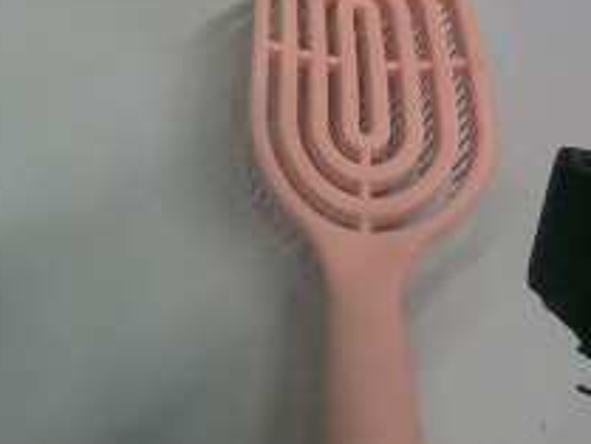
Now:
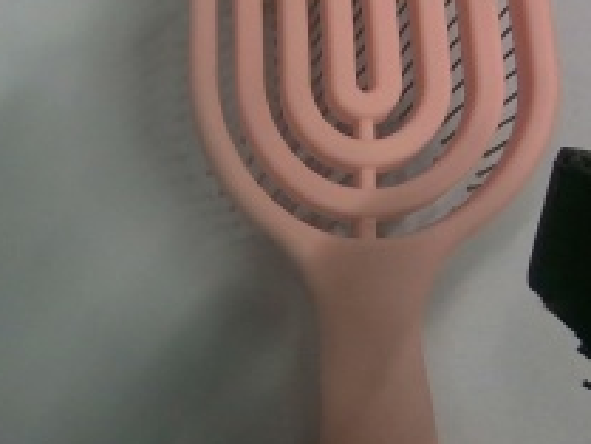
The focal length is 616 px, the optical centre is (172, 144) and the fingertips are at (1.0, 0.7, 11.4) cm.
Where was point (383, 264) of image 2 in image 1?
[374, 252]
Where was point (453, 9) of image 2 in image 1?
[425, 88]
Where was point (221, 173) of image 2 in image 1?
[267, 178]
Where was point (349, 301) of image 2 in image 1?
[349, 278]
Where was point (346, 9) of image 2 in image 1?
[354, 81]
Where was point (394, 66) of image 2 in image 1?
[384, 121]
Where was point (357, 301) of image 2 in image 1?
[355, 273]
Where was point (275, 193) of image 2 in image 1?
[302, 196]
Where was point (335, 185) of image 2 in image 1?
[343, 193]
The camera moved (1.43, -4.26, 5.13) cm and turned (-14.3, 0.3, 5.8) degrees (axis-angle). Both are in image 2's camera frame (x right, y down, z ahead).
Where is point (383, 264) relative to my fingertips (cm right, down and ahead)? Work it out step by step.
In image 1: (374, 252)
Lens distortion: small
Without the rotation = (374, 252) rotated by (14.3, -0.3, -5.8) degrees = (371, 77)
Shift in y = 77 − 264 = -187 px
Pixels from centre = 77 − 144 = -67 px
Depth = (focal length × move down − pixels from centre × move ahead) ÷ shift = (616 × (-4.26) − (-67) × 5.13) ÷ (-187) = (-2624.16 − (-343.71)) ÷ (-187) = -2280.45 ÷ (-187) = 12.2 cm
Right of the camera = (x − centre x) × depth ÷ focal length = (383 − 172) × 12.2 ÷ 616 = 4.2 cm
Down from the camera = (y − centre y) × depth ÷ focal length = (264 − 144) × 12.2 ÷ 616 = 2.4 cm
From the fingertips = (right, down, depth) − fingertips = (4.2, 2.4, 12.2) − (1.0, 0.7, 11.4) = (3.2, 1.7, 0.8) cm
Between the fingers? no
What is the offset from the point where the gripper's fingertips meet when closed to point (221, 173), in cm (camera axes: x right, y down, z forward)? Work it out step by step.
In image 1: (267, 178)
Lens distortion: small
Without the rotation = (267, 178) rotated by (14.3, -0.3, -5.8) degrees = (261, 13)
Shift in y = 13 − 173 = -160 px
Pixels from centre = 13 − 144 = -131 px
Depth = (focal length × move down − pixels from centre × move ahead) ÷ shift = (616 × (-4.26) − (-131) × 5.13) ÷ (-160) = (-2624.16 − (-672.03)) ÷ (-160) = -1952.13 ÷ (-160) = 12.2 cm
Right of the camera = (x − centre x) × depth ÷ focal length = (221 − 172) × 12.2 ÷ 616 = 1.0 cm
Down from the camera = (y − centre y) × depth ÷ focal length = (173 − 144) × 12.2 ÷ 616 = 0.6 cm
From the fingertips = (right, down, depth) − fingertips = (1.0, 0.6, 12.2) − (1.0, 0.7, 11.4) = (0.0, -0.1, 0.8) cm
Between the fingers? maybe
